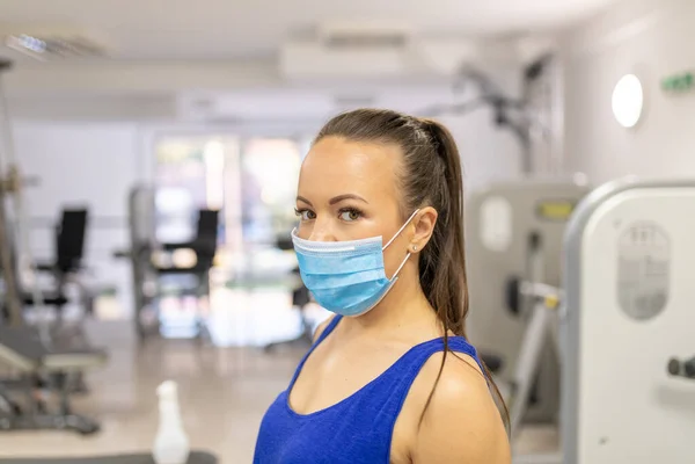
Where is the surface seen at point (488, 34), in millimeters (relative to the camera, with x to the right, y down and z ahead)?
(1058, -1485, 5668)

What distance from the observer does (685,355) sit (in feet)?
6.85

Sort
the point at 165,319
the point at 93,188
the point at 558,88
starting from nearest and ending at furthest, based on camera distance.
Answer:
the point at 558,88, the point at 165,319, the point at 93,188

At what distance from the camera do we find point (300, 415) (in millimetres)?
1029

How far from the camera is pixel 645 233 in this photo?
2084mm

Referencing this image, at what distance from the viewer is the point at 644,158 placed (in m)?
4.01

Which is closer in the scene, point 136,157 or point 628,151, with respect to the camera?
point 628,151

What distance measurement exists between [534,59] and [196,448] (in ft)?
12.7

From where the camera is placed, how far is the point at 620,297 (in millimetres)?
2100

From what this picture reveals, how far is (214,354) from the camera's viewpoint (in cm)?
613

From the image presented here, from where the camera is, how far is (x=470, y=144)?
6512 mm

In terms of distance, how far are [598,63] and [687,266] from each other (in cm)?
300

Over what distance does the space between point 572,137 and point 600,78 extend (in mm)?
599

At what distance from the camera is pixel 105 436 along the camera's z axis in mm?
3965

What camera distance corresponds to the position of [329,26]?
5105 mm

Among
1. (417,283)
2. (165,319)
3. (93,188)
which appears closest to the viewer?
(417,283)

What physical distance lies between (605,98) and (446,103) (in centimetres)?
390

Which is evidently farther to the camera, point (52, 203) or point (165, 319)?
point (52, 203)

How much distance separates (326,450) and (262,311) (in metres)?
7.74

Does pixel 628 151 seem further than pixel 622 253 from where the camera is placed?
Yes

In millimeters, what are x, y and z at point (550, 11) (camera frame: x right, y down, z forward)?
(1307, -1419, 4848)

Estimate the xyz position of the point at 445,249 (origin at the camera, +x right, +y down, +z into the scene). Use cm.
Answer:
(14, 3, 109)

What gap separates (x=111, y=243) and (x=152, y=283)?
2.37 m
